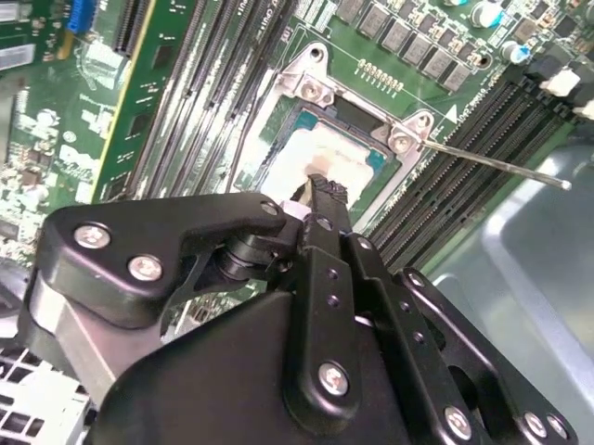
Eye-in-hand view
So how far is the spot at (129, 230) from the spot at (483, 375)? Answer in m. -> around 0.092 m
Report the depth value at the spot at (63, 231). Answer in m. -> around 0.066 m
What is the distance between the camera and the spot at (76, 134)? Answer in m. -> around 0.171 m
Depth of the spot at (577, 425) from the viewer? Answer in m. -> around 0.120 m
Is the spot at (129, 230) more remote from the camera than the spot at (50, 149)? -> nope
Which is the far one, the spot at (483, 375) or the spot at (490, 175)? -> the spot at (490, 175)
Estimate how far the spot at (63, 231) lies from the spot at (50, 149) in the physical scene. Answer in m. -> around 0.139 m
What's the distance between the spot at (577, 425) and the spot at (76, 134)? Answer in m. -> around 0.229 m
